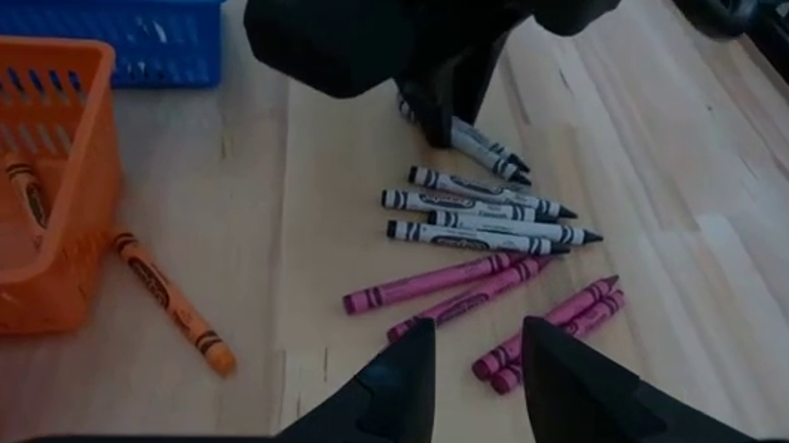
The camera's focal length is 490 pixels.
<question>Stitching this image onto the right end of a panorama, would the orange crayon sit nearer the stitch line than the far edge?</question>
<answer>Yes.</answer>
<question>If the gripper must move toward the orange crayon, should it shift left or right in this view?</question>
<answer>Left.</answer>
